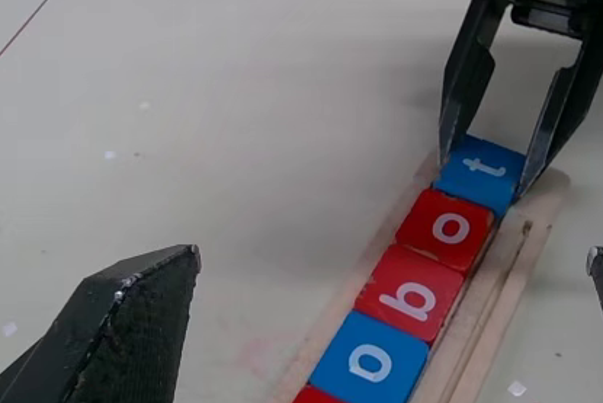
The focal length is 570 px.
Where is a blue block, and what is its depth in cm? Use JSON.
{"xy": [369, 367], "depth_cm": 18.5}
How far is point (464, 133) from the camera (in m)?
0.237
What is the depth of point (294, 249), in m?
0.218
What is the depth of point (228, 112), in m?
0.265
